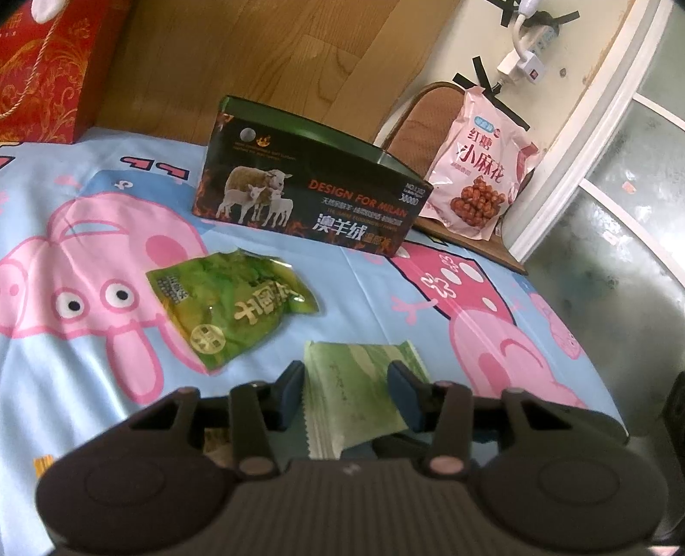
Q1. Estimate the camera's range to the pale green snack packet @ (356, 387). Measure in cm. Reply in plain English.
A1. The estimated depth of the pale green snack packet @ (356, 387) from the camera is 14.5 cm.

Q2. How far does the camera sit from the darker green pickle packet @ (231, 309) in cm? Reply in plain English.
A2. The depth of the darker green pickle packet @ (231, 309) is 16.5 cm.

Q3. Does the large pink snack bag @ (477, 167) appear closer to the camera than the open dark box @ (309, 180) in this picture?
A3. No

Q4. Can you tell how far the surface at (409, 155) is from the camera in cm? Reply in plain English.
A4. The range from the camera to the surface at (409, 155) is 50.3 cm.

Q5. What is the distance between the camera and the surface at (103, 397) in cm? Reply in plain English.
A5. The depth at the surface at (103, 397) is 10.0 cm.

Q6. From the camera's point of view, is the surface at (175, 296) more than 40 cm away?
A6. No

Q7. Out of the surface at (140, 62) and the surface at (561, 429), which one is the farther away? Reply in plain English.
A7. Ranking the surface at (140, 62) and the surface at (561, 429) by depth, the farther comes out as the surface at (140, 62).

